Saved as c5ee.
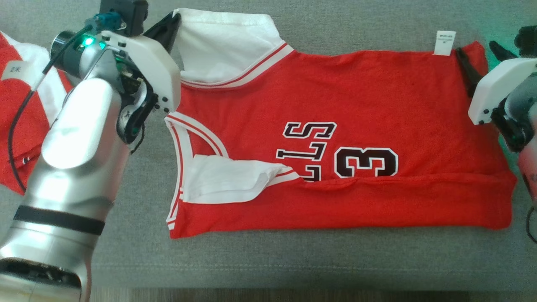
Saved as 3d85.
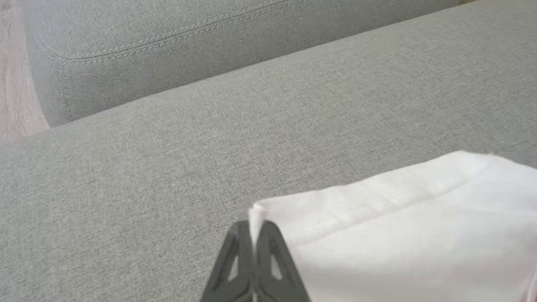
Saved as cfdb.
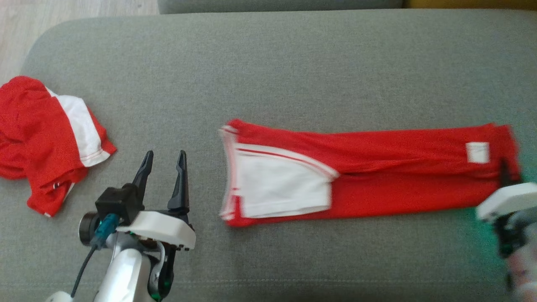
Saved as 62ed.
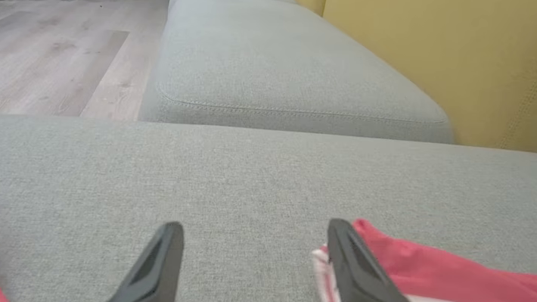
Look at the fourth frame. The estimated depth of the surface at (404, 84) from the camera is 77.5cm.
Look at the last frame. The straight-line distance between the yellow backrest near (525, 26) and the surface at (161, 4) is 295.8cm.
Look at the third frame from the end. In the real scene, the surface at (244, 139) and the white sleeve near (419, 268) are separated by 13.4cm, point to point.
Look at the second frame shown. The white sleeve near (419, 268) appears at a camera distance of 13.5cm.
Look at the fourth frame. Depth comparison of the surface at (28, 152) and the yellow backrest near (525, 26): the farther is the yellow backrest near (525, 26).
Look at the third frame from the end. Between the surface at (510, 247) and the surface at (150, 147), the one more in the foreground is the surface at (510, 247).
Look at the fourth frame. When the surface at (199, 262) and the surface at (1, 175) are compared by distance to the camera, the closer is the surface at (199, 262).
